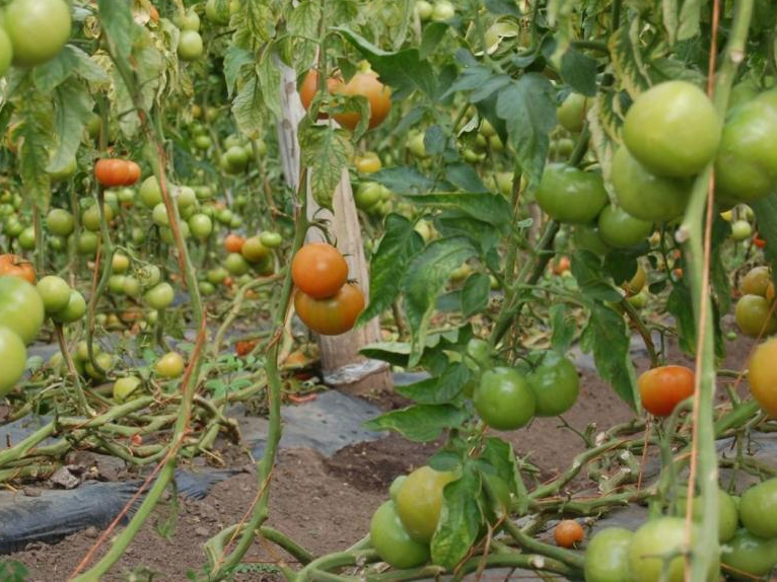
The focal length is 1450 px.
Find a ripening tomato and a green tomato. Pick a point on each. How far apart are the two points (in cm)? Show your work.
Ripening tomato: pixel (673, 130), depth ≈ 103.5 cm
Green tomato: pixel (753, 153), depth ≈ 107.8 cm
Offset in the image plane ≈ 7.1 cm
Depth offset = 107.8 − 103.5 = 4.3 cm
Distance = √(offset in the image plane² + depth offset²) = √(7.1² + 4.3²) = 8.3 cm
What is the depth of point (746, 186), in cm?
108.8
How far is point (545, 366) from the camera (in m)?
1.34
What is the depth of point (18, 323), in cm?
111.1
